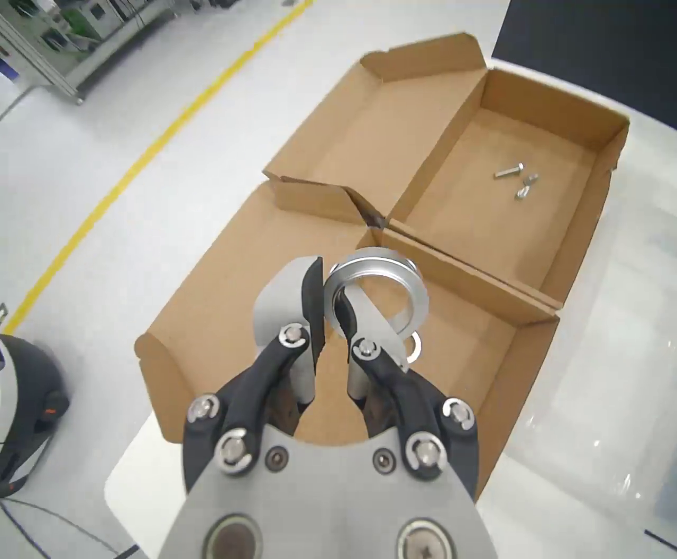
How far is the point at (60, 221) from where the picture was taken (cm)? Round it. About 148 cm.
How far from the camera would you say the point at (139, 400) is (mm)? About 1076 mm.
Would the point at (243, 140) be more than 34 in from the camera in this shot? Yes.
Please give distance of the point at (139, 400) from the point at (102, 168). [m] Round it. About 1.49 m.
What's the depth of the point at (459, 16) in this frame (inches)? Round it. About 59 in.
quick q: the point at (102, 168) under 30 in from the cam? No.
